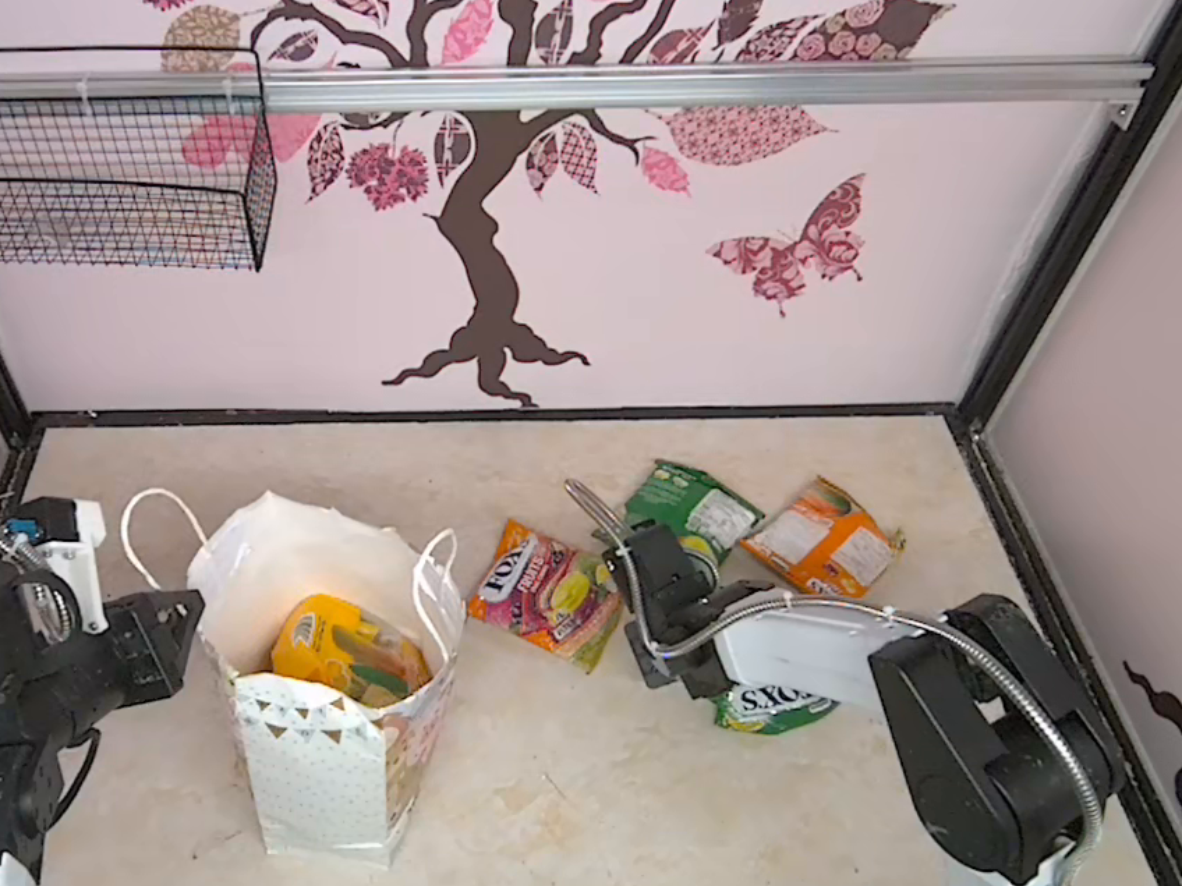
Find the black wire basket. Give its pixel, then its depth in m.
(170, 148), 0.956 m
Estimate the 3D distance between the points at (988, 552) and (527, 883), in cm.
64.4
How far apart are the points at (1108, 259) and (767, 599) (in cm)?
66.2
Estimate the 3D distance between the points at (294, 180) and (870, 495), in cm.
72.6
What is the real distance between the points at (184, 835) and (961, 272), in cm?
103.6
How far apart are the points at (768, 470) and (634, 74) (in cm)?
47.5
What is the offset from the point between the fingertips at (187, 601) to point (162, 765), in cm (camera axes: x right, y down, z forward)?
-7.5, 17.1, 19.6
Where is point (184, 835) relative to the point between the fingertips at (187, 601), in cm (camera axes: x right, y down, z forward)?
-4.4, 22.3, 15.6
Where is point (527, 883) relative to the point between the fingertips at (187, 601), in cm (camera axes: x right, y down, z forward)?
26.1, 25.7, 12.8
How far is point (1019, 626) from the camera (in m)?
0.562
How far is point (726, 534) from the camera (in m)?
1.091
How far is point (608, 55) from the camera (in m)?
0.943
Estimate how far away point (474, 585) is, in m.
1.053
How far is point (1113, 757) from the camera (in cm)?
53.9
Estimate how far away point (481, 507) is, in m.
1.151
